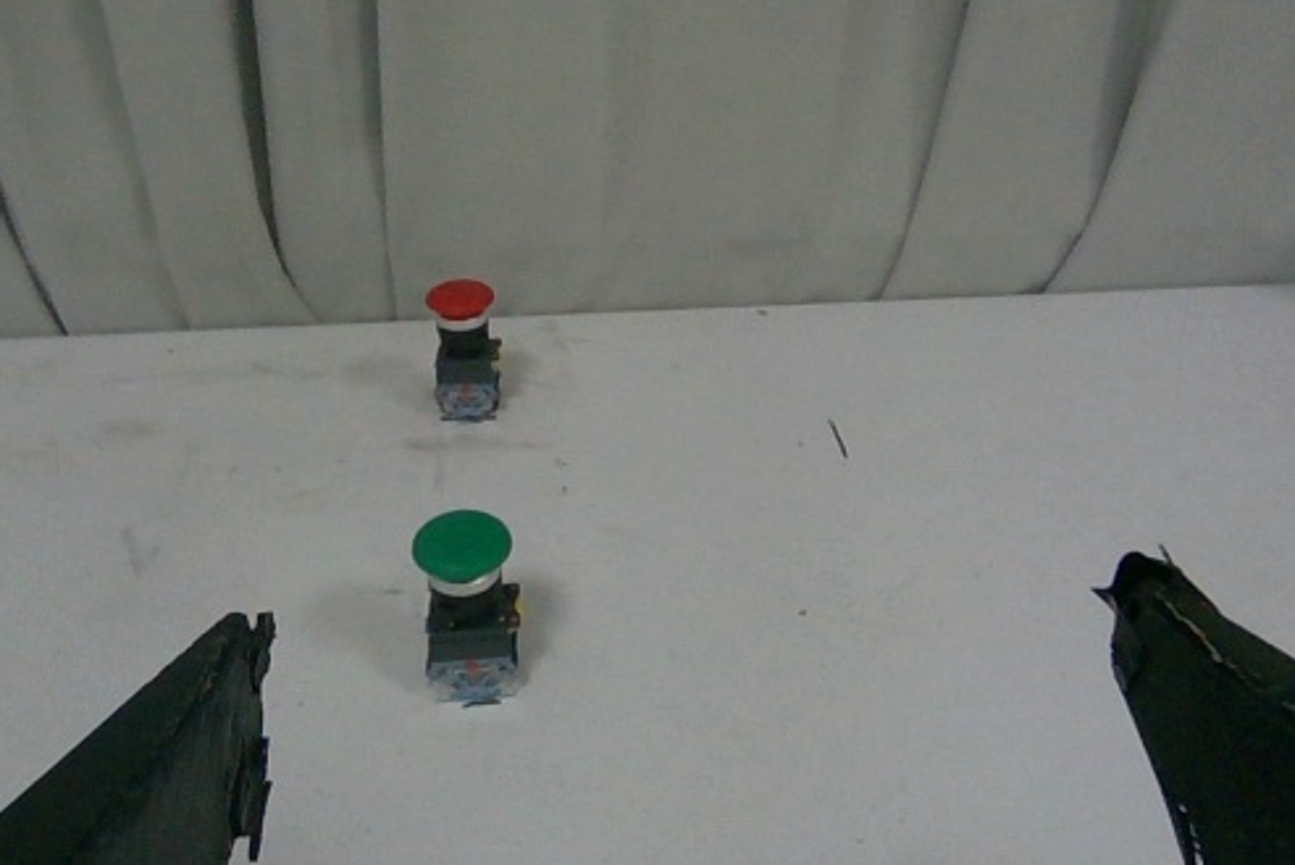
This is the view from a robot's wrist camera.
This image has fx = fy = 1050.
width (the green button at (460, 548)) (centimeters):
3.7
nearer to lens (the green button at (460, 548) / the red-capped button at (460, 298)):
green button
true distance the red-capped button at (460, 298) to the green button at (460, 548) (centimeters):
21.4
